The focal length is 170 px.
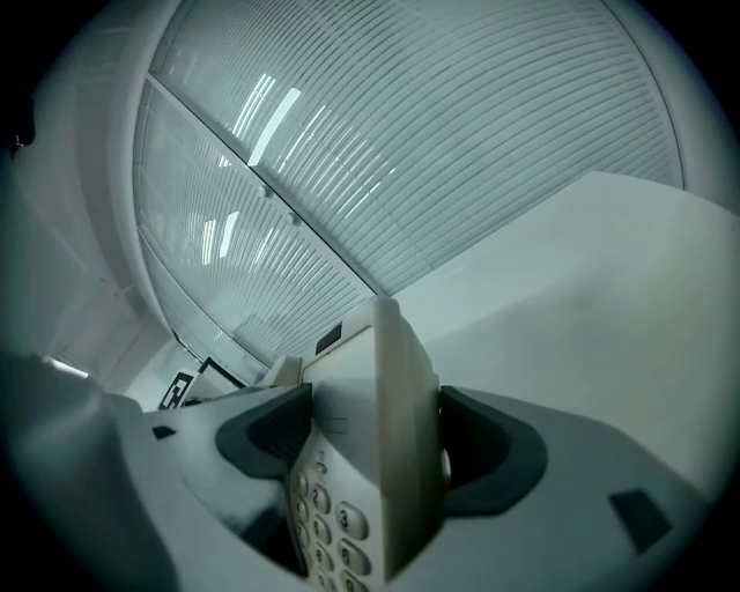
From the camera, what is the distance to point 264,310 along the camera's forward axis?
721 millimetres

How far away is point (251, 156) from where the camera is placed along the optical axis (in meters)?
0.342

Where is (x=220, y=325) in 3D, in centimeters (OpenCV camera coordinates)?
(-107.3, 21.0, 100.2)

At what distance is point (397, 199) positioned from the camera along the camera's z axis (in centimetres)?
34.8

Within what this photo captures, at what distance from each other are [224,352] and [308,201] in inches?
66.72

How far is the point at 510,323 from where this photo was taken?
166 mm

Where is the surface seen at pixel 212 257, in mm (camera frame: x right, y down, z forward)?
(-709, -172, 608)

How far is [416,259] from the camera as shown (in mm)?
418

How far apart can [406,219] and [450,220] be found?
0.316ft

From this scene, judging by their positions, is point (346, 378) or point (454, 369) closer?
point (346, 378)

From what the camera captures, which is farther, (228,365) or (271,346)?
(228,365)

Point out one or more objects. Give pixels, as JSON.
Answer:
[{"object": "number keys", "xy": [323, 526]}]

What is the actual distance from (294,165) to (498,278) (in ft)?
1.613

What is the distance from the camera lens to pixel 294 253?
0.498 meters

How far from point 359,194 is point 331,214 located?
8.8 centimetres

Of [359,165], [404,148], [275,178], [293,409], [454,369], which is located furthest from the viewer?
[275,178]

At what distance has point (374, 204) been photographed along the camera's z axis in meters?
0.367

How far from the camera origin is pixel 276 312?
70.2 centimetres
